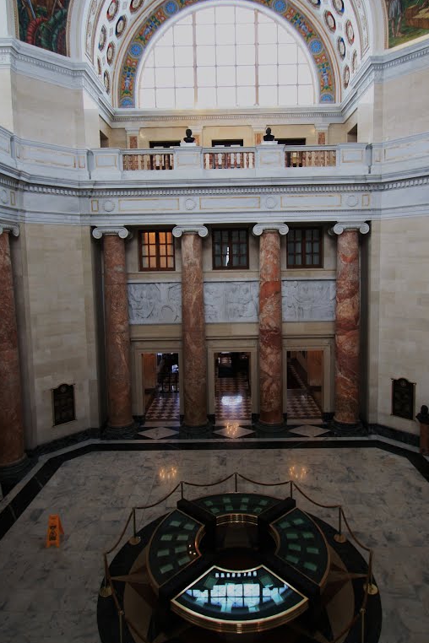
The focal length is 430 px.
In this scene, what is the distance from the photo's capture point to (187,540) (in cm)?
744

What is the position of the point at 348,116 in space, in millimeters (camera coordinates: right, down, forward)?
(4647, -7118, 14518)

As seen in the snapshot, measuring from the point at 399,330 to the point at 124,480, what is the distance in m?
8.30

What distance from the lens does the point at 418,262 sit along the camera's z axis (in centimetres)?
1160

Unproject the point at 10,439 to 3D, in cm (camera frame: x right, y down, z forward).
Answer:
(-508, 290, 1120)

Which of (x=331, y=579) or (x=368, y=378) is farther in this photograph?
(x=368, y=378)

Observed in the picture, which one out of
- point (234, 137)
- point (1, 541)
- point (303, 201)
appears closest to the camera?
point (1, 541)

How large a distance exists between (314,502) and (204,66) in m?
14.9

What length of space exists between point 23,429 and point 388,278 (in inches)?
429

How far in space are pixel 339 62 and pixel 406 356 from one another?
34.2 feet

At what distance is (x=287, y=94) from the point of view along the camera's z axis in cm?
1559

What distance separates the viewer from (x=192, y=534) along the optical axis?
757 cm

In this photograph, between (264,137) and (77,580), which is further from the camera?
(264,137)

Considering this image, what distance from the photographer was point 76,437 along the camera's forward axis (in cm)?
1298

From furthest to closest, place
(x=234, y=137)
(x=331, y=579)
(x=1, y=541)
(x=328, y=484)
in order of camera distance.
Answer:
(x=234, y=137)
(x=328, y=484)
(x=1, y=541)
(x=331, y=579)

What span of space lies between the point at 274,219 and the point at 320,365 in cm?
715

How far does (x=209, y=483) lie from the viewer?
1006 cm

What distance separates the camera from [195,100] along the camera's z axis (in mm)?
15687

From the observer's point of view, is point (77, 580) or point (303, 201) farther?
point (303, 201)

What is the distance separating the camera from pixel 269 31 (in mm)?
15216

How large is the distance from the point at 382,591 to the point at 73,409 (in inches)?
357

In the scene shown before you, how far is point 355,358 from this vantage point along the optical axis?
12.9 metres

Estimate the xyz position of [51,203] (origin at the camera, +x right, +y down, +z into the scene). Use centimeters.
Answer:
(-446, -326, 1185)
